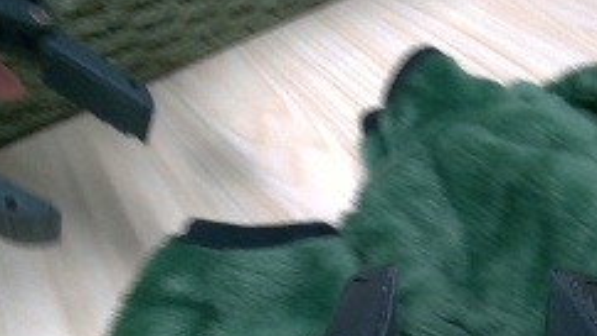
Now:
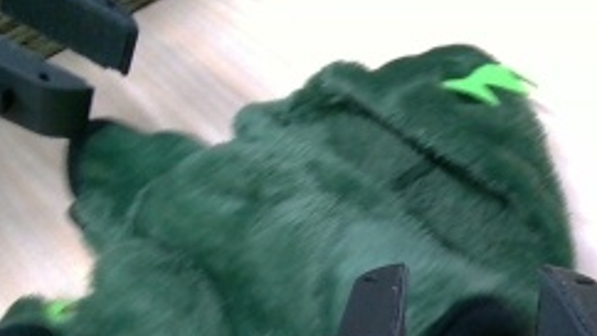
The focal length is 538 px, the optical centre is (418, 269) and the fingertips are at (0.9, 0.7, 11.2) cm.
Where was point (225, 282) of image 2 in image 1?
[467, 214]
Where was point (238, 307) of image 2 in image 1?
[477, 236]
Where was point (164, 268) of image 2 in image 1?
[420, 192]
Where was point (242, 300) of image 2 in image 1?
[481, 231]
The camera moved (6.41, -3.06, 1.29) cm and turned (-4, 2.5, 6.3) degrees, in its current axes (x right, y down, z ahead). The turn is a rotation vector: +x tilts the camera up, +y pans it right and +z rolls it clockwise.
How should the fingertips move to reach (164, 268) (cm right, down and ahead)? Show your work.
Match in image 1: (420, 192)
Lens distortion: small
Corrected for the turn = (420, 192) rotated by (4, -2.5, -6.3) degrees = (386, 155)
Disparity in x = 386 - 164 = 222 px
Pixels from centre = 386 - 418 = -32 px
Depth = (focal length * move right - pixels from centre * move ahead) / disparity = (538 * 6.41 - (-32) * 1.29) / 222 = (3448.58 - (-41.28)) / 222 = 3489.86 / 222 = 15.7 cm
Right of the camera = (x - centre x) * depth / focal length = (164 - 418) * 15.7 / 538 = -7.4 cm
Down from the camera = (y - centre y) * depth / focal length = (268 - 269) * 15.7 / 538 = 0.0 cm
From the fingertips = (right, down, depth) - fingertips = (-7.4, 0.0, 15.7) - (0.9, 0.7, 11.2) = (-8.3, -0.7, 4.5) cm
Between the fingers? no
